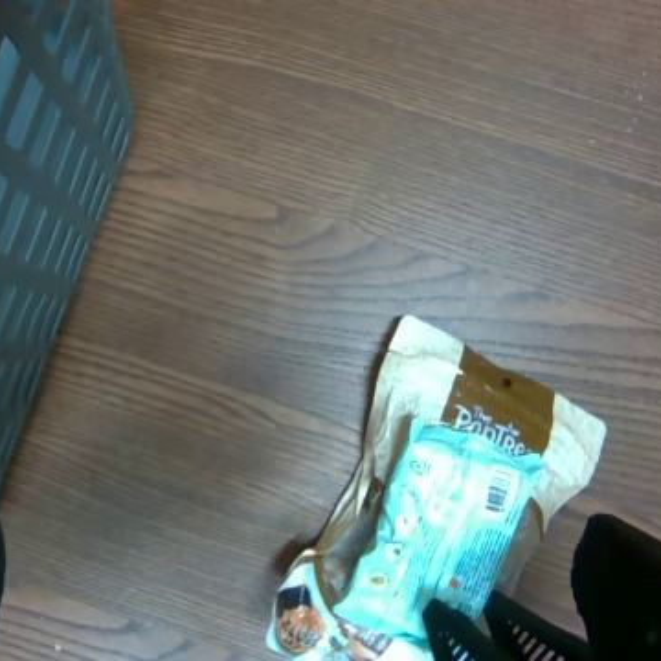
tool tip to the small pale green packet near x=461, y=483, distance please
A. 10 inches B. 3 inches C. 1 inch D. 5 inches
A
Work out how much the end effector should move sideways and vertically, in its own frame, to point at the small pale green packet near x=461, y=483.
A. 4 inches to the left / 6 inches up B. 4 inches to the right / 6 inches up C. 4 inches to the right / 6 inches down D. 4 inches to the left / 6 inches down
C
